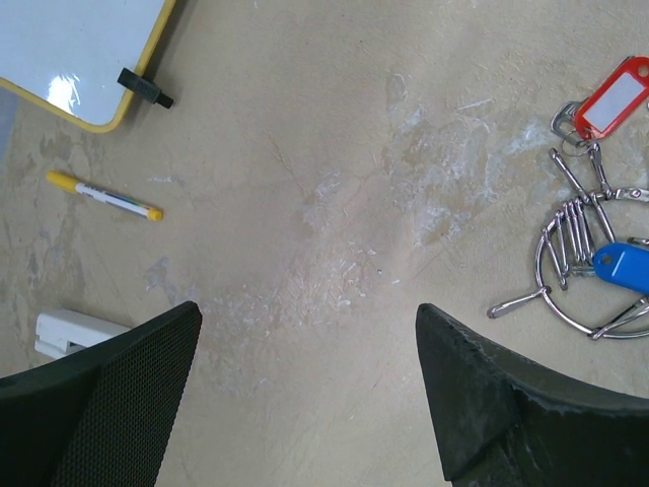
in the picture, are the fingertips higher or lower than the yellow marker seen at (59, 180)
The fingertips are lower in the picture.
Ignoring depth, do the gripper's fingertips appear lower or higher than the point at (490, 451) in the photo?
The gripper's fingertips are higher in the photo.
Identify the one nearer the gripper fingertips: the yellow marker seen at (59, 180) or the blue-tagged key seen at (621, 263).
The nearer one: the blue-tagged key.
